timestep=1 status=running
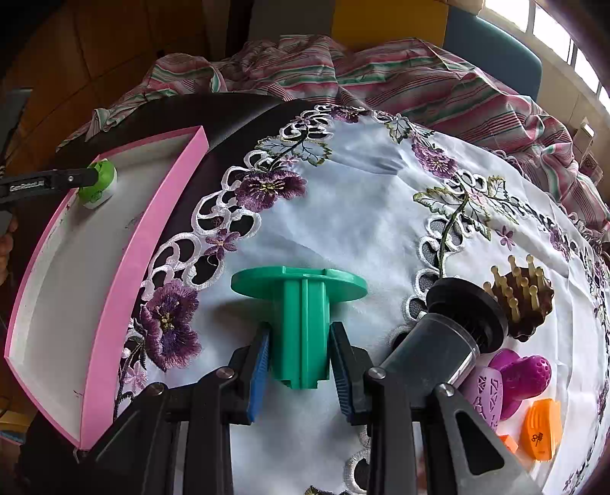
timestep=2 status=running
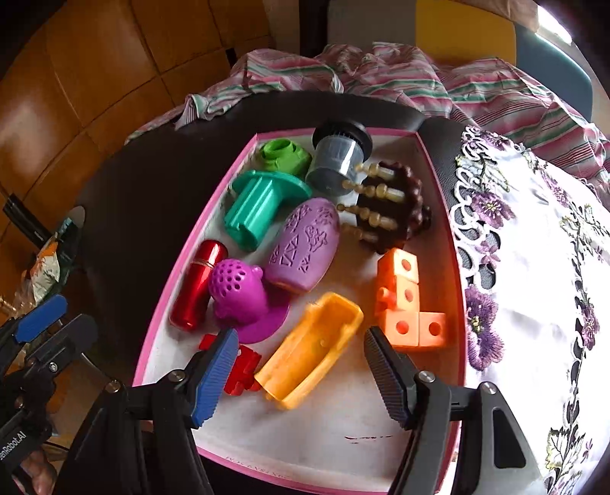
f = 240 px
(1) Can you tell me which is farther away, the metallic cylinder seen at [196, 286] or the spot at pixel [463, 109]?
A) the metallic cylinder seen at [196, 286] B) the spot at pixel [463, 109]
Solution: B
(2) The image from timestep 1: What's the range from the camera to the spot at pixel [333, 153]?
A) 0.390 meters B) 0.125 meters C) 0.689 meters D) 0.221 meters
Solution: D
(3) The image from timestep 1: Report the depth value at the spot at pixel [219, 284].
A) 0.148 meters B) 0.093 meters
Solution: A
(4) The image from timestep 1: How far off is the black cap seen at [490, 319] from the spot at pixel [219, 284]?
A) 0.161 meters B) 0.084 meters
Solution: A
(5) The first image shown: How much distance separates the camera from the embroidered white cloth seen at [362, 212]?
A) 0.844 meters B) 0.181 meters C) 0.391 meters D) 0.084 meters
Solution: B
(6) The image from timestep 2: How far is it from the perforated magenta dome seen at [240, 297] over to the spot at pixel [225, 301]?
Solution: 0.009 meters
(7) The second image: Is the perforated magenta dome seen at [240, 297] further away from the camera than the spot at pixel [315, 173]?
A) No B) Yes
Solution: A
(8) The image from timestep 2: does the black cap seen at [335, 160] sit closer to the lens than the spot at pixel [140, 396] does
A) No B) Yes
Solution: A
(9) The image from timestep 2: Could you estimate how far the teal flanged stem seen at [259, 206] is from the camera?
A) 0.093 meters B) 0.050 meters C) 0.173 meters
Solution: C
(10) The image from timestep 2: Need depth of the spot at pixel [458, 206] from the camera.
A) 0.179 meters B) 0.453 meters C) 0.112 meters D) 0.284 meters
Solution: A
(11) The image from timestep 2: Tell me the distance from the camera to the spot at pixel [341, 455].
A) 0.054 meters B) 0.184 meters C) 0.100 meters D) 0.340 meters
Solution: C
